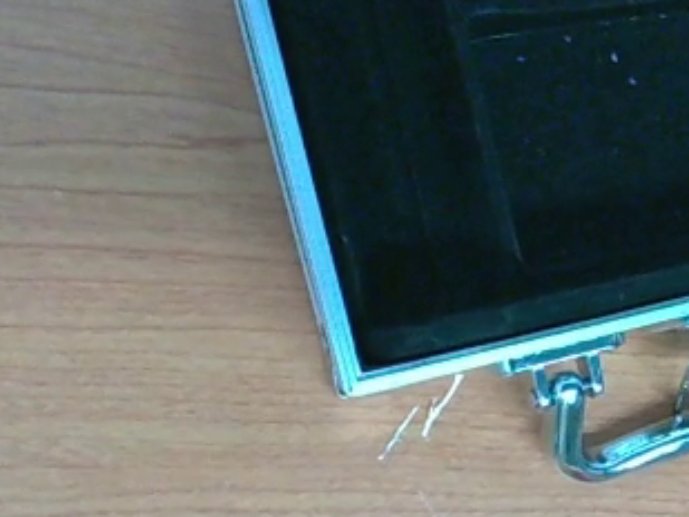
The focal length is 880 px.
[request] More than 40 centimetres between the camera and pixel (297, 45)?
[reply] No
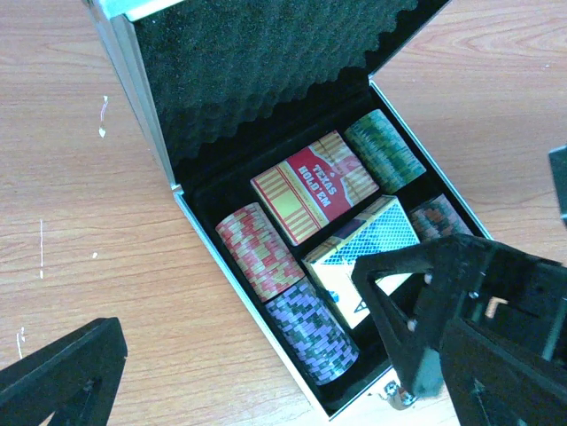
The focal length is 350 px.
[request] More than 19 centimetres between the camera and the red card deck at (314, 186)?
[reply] Yes
